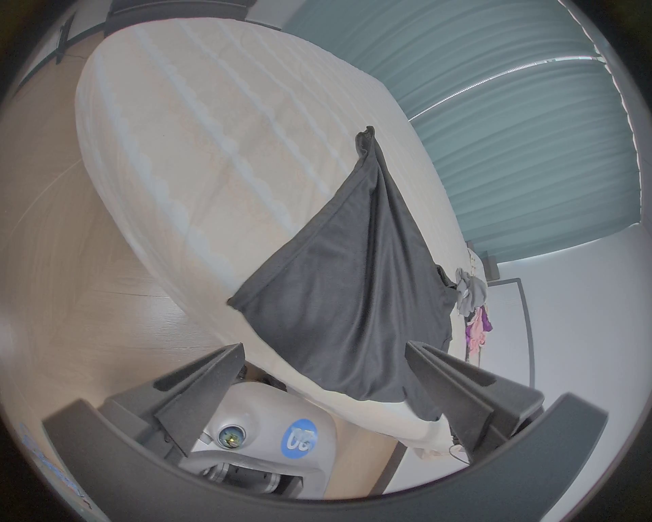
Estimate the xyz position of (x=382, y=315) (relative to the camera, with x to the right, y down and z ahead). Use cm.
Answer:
(7.8, 7.5, 23.2)

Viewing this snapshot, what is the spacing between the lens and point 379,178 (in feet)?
0.986

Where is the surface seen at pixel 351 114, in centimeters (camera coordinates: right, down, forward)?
(5.8, -32.9, 32.1)

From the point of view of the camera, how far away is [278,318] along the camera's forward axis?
0.469 feet

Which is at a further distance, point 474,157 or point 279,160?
point 474,157

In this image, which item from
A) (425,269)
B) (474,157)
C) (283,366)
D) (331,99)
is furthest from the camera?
(474,157)

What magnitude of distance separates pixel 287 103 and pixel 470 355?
1.186 metres

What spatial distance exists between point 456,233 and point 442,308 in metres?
0.779

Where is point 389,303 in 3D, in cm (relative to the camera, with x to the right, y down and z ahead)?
(9.3, 6.2, 24.4)

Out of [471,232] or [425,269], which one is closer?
[425,269]

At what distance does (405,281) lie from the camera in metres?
0.292

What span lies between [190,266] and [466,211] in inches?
78.36

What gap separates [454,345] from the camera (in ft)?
1.668

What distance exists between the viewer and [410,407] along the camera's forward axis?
259 mm

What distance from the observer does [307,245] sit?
0.557 ft

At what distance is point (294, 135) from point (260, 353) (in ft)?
0.828

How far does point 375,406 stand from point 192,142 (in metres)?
0.385

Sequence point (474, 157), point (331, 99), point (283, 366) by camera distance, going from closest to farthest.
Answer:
1. point (283, 366)
2. point (331, 99)
3. point (474, 157)

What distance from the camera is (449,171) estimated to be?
124.9 cm

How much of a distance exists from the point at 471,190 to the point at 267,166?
5.988 feet

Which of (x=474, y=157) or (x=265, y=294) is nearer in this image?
(x=265, y=294)

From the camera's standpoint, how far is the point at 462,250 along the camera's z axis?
98.9 centimetres

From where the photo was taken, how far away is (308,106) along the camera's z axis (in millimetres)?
226
